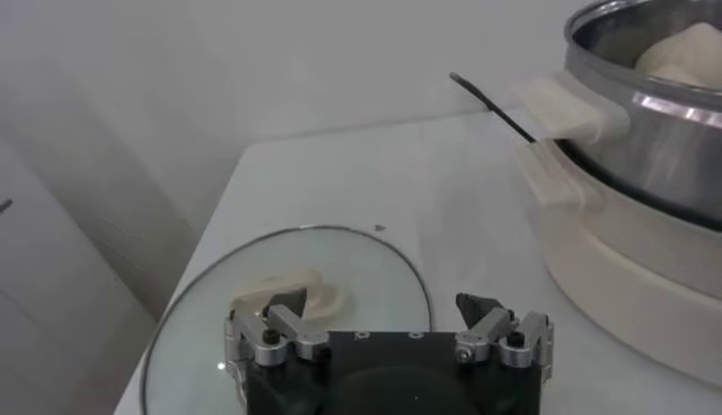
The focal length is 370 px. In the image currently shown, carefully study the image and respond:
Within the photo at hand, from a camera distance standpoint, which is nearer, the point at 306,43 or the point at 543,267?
the point at 543,267

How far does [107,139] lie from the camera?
2.263 ft

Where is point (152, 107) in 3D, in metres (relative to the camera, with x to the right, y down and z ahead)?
(-0.374, -0.180, 0.655)

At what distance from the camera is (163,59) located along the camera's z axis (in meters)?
0.61

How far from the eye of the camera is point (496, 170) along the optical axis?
53.3cm

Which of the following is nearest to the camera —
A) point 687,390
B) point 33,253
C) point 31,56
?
point 687,390

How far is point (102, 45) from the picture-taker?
0.59 meters

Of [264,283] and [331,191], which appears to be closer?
[264,283]

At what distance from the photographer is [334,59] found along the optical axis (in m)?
0.62

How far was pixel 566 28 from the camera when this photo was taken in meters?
0.29

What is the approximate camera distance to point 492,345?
0.16m

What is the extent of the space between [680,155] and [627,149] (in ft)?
0.09

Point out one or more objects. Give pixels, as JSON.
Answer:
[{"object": "glass lid", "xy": [340, 265]}]

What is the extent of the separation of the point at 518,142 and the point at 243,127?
479mm

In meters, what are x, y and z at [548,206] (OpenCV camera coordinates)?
(0.141, -0.002, 0.280)

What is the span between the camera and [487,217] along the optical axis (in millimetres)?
460

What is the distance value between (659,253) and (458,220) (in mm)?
229

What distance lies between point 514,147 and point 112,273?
755 millimetres
